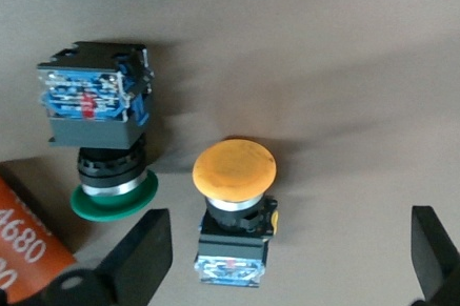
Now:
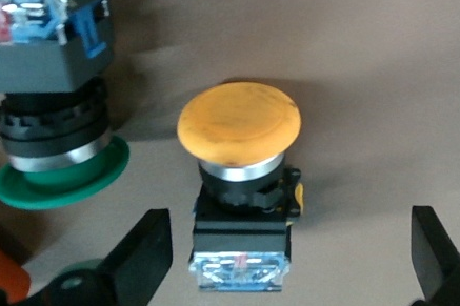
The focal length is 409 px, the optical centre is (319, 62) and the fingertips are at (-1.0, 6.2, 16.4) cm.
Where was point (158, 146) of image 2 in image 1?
[179, 178]
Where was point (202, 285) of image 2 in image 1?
[203, 279]
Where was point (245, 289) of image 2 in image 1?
[233, 284]
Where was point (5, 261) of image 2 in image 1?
[62, 250]
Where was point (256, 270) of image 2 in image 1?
[241, 271]
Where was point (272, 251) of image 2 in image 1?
[252, 259]
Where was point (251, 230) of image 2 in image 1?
[238, 243]
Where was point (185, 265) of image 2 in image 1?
[191, 263]
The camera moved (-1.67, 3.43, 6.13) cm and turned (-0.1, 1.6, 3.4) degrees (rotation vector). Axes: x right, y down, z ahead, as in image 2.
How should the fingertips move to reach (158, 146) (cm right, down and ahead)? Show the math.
In image 1: (179, 178)
Lens distortion: small
Without the rotation = (179, 178) rotated by (0.1, -1.6, -3.4) degrees = (173, 187)
Disparity in y = 187 - 146 = 41 px
Pixels from centre = 187 - 62 = 125 px
Depth = (focal length * move down - pixels from centre * move ahead) / disparity = (409 * 3.43 - 125 * 6.13) / 41 = (1402.87 - 766.25) / 41 = 636.62 / 41 = 15.5 cm
Right of the camera = (x - centre x) * depth / focal length = (158 - 319) * 15.5 / 409 = -6.1 cm
Down from the camera = (y - centre y) * depth / focal length = (146 - 62) * 15.5 / 409 = 3.2 cm
From the fingertips = (right, down, depth) - fingertips = (-6.1, 3.2, 15.5) - (-1.0, 6.2, 16.4) = (-5.1, -3.0, -0.9) cm
Between the fingers? no
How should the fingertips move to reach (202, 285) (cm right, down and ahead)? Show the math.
In image 1: (203, 279)
Lens distortion: small
Without the rotation = (203, 279) rotated by (0.1, -1.6, -3.4) degrees = (204, 287)
Disparity in x = 204 - 202 = 2 px, too small to triangulate
Depth ~ 15.3 cm
Right of the camera = (x - centre x) * depth / focal length = (202 - 319) * 15.3 / 409 = -4.4 cm
Down from the camera = (y - centre y) * depth / focal length = (285 - 62) * 15.3 / 409 = 8.3 cm
From the fingertips = (right, down, depth) - fingertips = (-4.4, 8.3, 15.3) - (-1.0, 6.2, 16.4) = (-3.4, 2.1, -1.1) cm
Between the fingers? no
